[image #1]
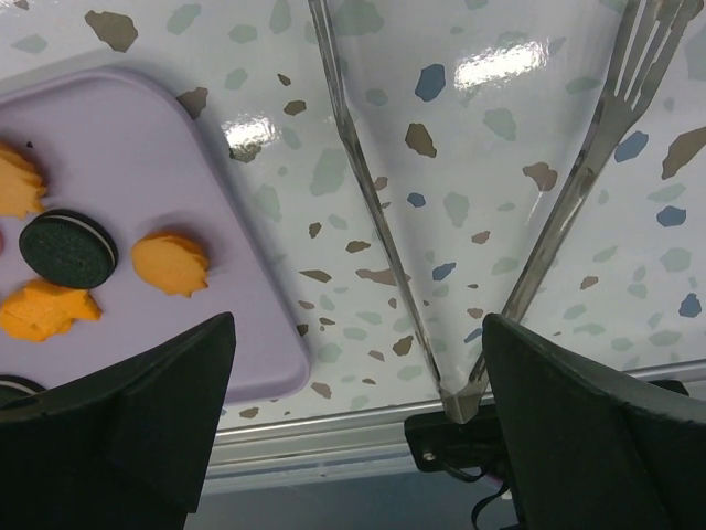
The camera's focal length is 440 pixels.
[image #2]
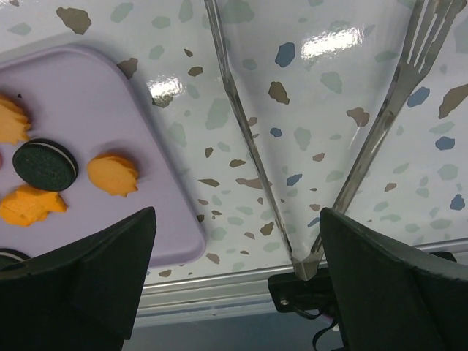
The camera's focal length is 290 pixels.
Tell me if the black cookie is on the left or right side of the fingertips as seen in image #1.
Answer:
Left.
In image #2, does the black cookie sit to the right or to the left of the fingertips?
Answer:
Left.
